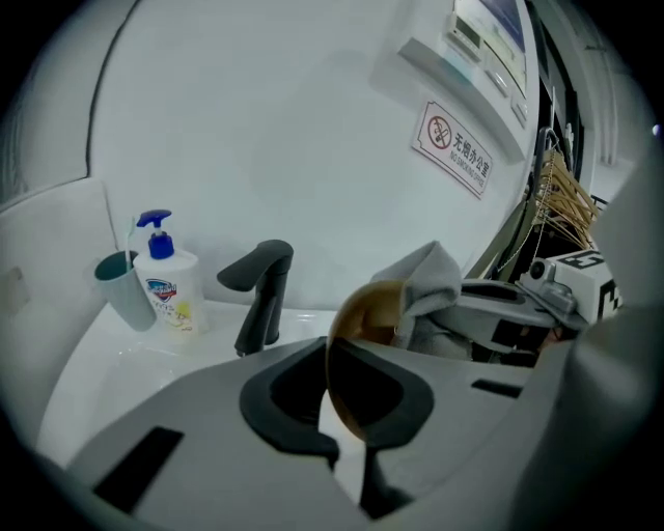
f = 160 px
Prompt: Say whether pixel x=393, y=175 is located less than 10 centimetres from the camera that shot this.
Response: No.

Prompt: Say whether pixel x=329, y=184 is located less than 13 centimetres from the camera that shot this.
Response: No.

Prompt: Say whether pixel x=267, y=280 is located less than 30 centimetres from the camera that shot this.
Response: Yes.

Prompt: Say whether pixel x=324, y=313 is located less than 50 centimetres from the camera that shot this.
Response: Yes.

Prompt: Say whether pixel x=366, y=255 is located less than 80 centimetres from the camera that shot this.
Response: Yes.

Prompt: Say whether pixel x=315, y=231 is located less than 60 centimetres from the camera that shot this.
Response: Yes.

